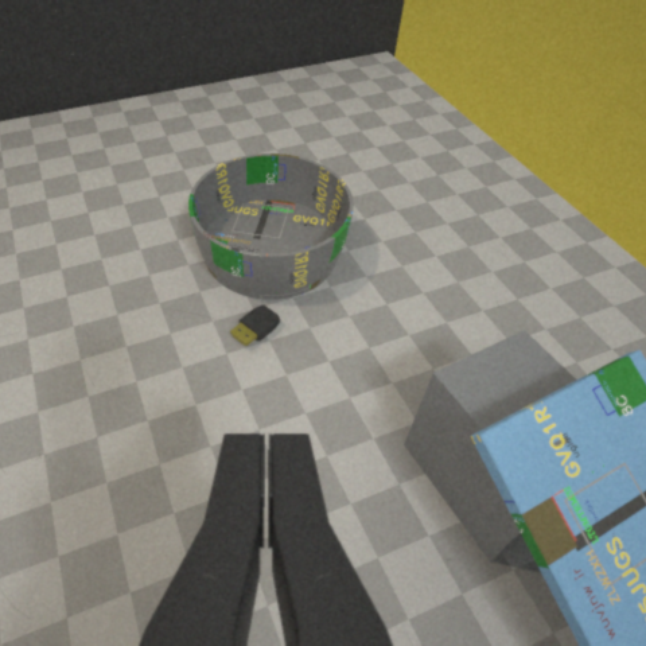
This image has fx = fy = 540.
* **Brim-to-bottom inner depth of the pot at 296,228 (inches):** 1.3
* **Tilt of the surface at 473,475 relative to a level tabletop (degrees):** 90
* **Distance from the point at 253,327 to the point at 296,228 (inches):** 3.7
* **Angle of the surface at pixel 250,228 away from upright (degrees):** 90
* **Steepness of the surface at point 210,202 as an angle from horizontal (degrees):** 82
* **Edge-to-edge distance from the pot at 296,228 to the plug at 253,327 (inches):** 0.4
